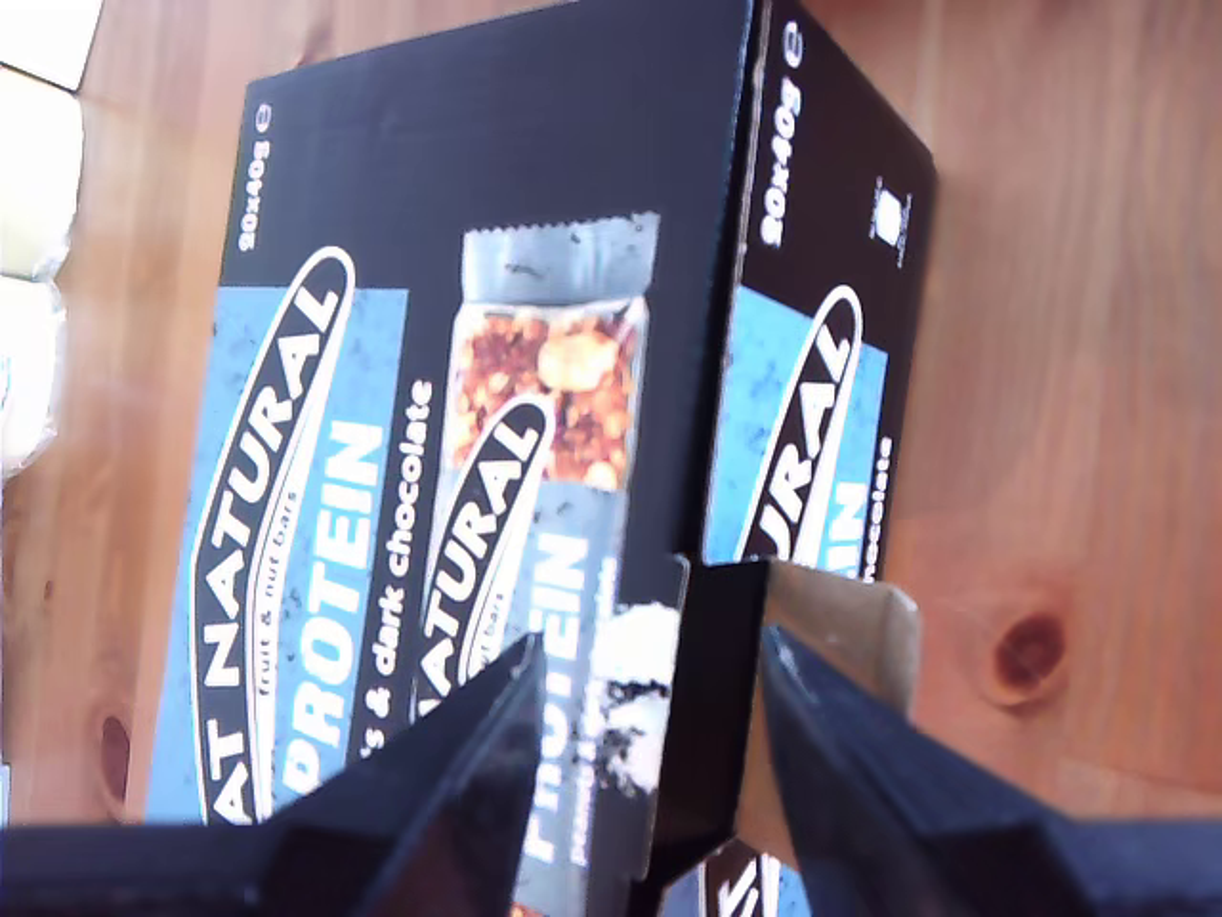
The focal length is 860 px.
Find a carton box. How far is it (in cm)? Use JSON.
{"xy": [569, 258], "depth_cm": 14.2}
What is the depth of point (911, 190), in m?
0.18
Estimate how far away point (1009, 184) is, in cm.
19.1
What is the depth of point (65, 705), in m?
0.43
